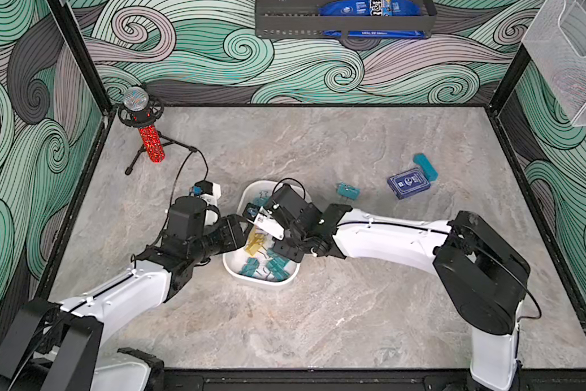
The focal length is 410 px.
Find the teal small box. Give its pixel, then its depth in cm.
(429, 171), 106.6 cm
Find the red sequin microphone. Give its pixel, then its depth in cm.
(139, 110), 87.6 cm
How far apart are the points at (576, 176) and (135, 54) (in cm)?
115.1
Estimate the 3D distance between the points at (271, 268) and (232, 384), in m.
0.226
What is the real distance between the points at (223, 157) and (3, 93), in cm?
51.5
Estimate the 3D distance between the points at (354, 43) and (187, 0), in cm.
45.2
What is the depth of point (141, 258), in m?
0.642
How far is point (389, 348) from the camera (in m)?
0.807
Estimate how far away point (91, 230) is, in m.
0.973
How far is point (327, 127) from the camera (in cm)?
118.9
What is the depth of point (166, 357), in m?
0.794
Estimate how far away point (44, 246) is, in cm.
96.8
